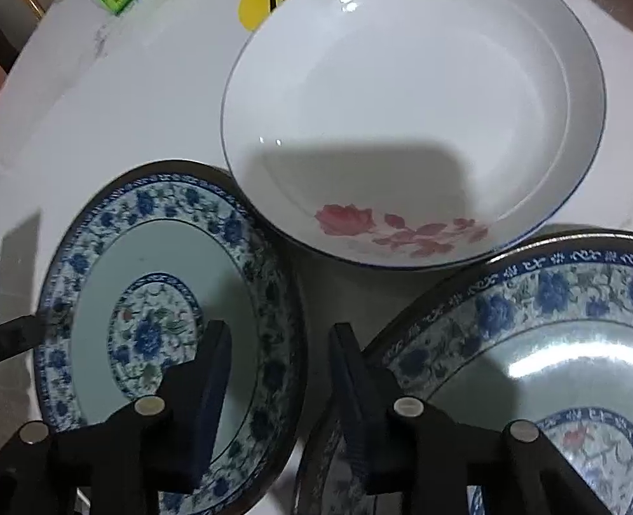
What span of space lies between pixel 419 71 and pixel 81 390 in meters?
0.260

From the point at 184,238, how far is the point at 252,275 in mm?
50

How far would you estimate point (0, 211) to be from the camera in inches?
12.74

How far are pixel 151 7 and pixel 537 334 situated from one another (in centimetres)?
39.9

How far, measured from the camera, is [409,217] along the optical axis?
0.499 ft

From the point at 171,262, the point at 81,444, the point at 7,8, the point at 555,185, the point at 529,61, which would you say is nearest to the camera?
the point at 81,444

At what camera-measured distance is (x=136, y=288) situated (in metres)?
0.200

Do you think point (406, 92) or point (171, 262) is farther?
point (171, 262)

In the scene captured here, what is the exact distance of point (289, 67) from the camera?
18.6cm

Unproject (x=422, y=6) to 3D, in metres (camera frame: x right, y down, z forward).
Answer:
(0.059, -0.130, 0.169)

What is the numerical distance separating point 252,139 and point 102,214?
111mm

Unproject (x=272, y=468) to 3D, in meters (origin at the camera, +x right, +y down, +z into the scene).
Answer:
(-0.015, 0.080, 0.132)

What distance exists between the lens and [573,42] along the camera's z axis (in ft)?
0.390

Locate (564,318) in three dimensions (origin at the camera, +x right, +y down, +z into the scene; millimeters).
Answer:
(88, 23, 117)

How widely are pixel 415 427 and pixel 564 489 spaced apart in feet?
0.115

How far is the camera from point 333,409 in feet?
0.426

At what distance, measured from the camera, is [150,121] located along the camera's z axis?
0.793 ft

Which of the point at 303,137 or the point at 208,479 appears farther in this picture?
the point at 303,137

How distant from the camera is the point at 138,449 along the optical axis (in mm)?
62

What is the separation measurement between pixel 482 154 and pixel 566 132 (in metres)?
0.038

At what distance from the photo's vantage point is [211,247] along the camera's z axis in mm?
183

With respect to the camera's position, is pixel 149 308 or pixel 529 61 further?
pixel 149 308

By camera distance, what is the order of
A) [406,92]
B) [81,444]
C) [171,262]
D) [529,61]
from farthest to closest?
[171,262]
[406,92]
[529,61]
[81,444]
